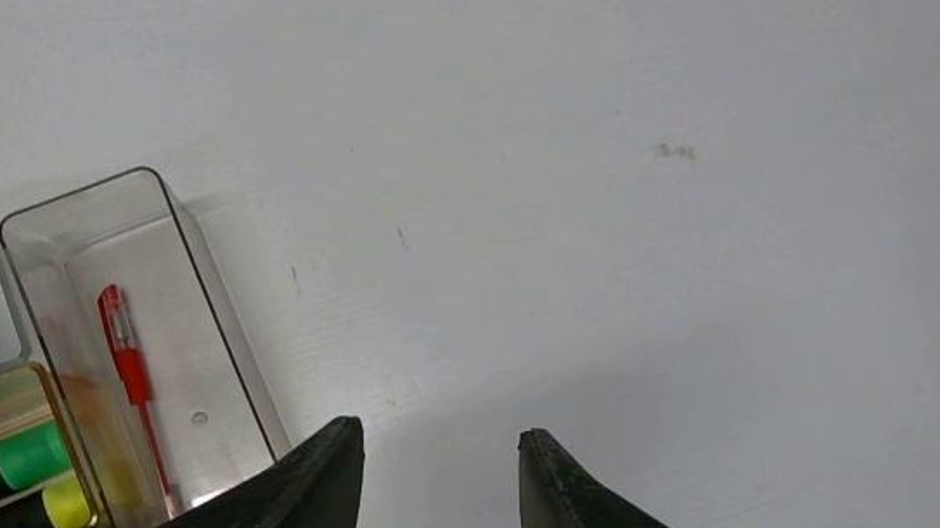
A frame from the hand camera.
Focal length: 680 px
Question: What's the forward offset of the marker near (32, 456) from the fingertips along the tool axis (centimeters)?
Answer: 9.5

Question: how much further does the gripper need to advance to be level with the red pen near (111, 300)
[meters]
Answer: 0.176

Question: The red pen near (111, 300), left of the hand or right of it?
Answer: left

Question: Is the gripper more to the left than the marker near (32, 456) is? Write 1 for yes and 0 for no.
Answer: 0

